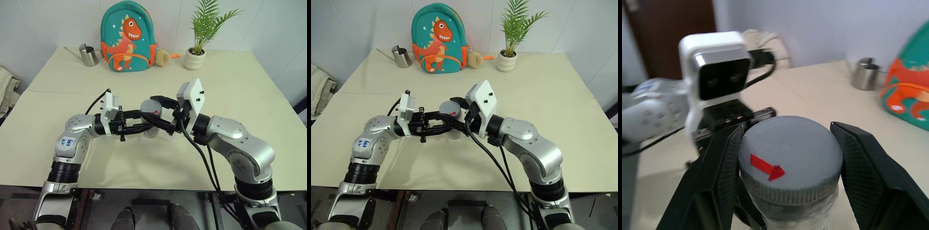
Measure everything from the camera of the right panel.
The real-world width of the lid at (789,154) is close to 4.4 centimeters.
